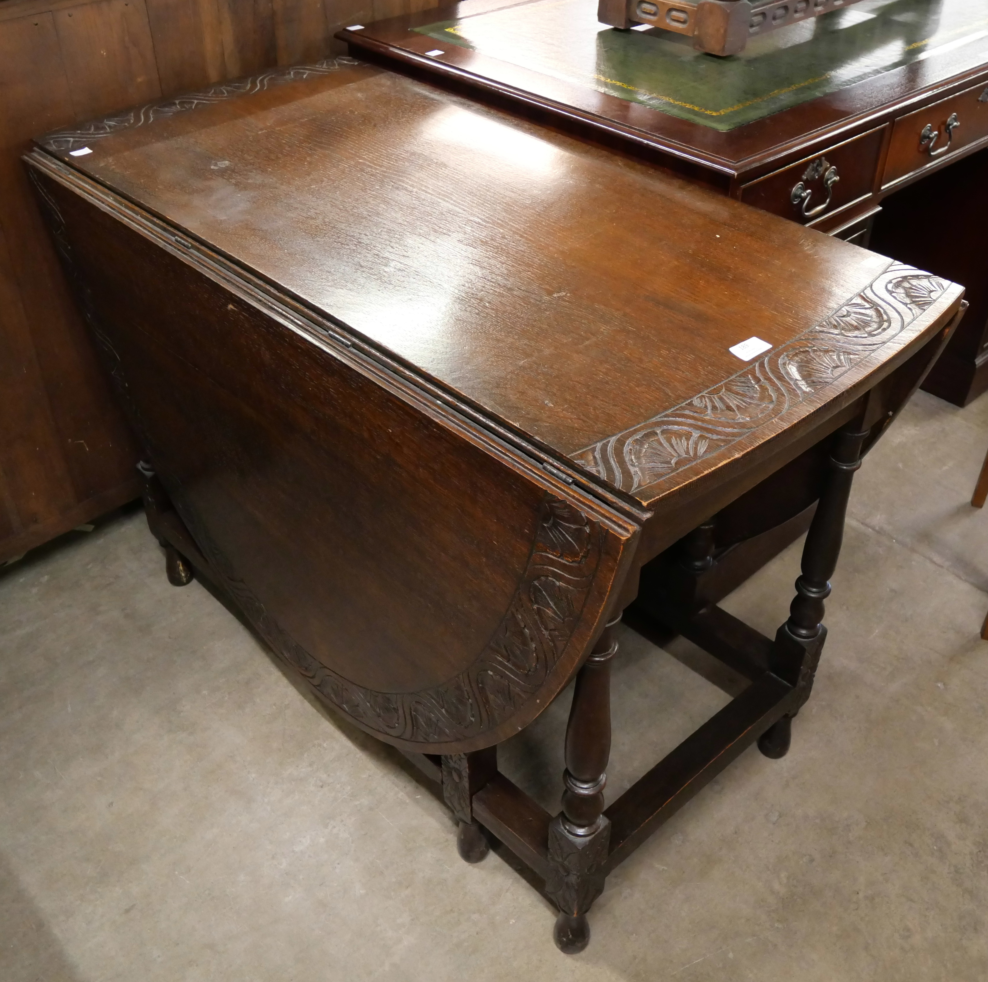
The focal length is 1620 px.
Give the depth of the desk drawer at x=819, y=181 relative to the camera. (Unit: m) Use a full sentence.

As far as I can tell, the desk drawer at x=819, y=181 is 2.72 m from the camera.

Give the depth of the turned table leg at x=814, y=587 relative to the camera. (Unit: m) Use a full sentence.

As far as I can tell, the turned table leg at x=814, y=587 is 2.73 m from the camera.

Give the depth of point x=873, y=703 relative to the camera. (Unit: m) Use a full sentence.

As far as I can tell, point x=873, y=703 is 3.00 m from the camera.

